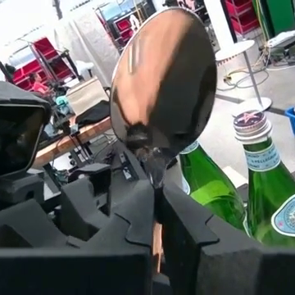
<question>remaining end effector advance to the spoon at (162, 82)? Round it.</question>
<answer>0.01 meters.</answer>
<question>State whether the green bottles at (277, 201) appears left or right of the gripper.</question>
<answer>Right.</answer>
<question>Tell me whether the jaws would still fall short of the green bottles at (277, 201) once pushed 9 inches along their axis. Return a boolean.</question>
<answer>False</answer>
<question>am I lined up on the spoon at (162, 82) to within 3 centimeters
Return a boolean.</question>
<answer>False</answer>
